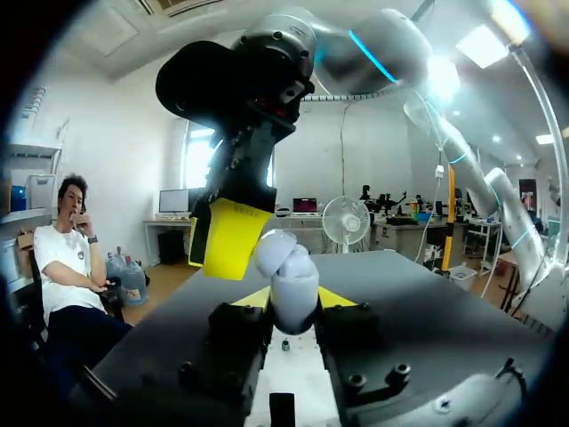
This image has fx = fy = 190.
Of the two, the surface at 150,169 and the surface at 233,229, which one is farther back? My answer is the surface at 150,169.
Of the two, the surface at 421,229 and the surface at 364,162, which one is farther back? My answer is the surface at 364,162.
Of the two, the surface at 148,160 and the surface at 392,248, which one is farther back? My answer is the surface at 148,160.
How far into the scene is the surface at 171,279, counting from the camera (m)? The camera is 1.85 meters from the surface at 171,279.
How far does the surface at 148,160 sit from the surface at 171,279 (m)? I'd say 1.77 meters.
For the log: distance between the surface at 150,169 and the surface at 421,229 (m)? 3.51 meters or so.
